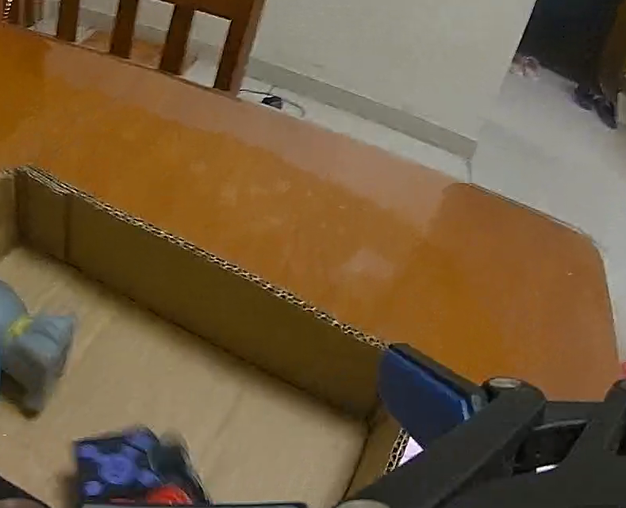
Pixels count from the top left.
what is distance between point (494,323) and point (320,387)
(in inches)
6.9 in
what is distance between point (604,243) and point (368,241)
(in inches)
76.1 in
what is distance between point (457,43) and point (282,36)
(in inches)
24.8 in
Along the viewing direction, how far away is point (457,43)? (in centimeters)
191.4 cm
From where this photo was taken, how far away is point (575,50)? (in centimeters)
350.0 cm
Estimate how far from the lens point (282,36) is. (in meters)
2.032 m
